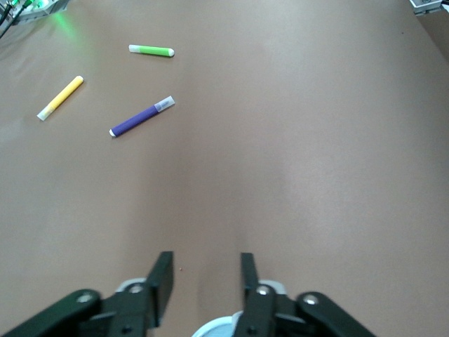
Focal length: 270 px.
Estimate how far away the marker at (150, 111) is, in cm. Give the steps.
Physical span ~ 12.9 cm
Edges: (111, 134), (173, 99)
Span in the image = sqrt((173 - 111)**2 + (134 - 99)**2) = 71 px
Depth = focal length * physical span / span in the image = 270 * 12.9 / 71 = 49.1 cm
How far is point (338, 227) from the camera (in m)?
0.314
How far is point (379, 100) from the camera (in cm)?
38.7
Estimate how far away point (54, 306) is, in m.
0.102
